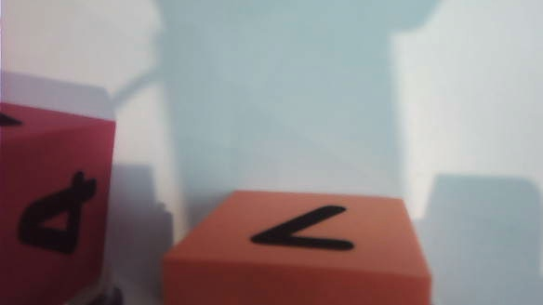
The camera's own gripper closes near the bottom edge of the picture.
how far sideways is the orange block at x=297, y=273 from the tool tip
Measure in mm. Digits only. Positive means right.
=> +8
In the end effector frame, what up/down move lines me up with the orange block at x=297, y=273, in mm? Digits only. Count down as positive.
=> -23
